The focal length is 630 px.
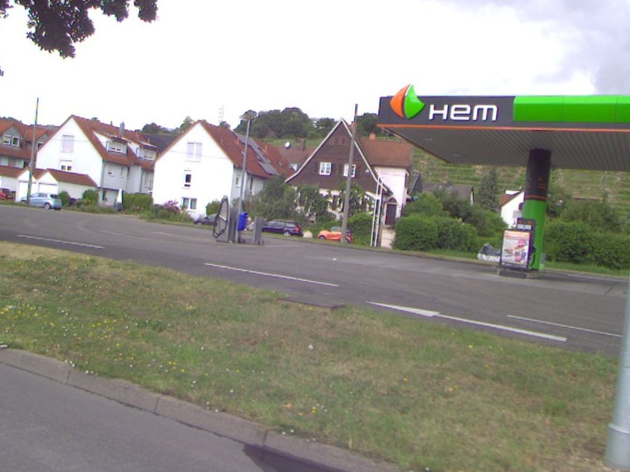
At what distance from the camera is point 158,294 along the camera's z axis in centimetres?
850

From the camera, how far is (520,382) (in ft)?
19.9

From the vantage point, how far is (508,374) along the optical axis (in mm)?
6216

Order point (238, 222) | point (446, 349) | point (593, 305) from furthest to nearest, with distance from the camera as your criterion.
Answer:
point (238, 222), point (593, 305), point (446, 349)

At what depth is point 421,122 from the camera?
71.0 feet

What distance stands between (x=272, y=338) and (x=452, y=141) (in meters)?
18.7

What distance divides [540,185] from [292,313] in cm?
1832

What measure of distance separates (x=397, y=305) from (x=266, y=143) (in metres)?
68.1

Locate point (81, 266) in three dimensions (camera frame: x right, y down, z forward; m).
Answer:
(-3.62, 0.46, 9.57)

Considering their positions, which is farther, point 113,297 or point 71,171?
point 71,171

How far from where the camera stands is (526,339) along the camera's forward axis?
839 centimetres

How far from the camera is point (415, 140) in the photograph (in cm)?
2476

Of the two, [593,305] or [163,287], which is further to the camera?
[593,305]

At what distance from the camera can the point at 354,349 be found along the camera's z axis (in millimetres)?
6802

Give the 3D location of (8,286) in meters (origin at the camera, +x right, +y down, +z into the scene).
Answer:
(-4.21, 0.66, 8.39)

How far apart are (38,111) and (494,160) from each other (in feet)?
101

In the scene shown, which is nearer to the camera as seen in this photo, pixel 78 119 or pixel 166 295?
pixel 166 295

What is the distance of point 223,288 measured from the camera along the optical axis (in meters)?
9.12

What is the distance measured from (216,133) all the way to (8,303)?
191ft

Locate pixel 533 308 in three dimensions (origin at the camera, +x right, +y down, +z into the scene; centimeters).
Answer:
(398, 128, 1194)

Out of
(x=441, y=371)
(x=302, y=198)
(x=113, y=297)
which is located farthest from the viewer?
(x=302, y=198)

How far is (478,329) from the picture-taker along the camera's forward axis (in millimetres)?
9000

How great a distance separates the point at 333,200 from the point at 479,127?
38896 millimetres
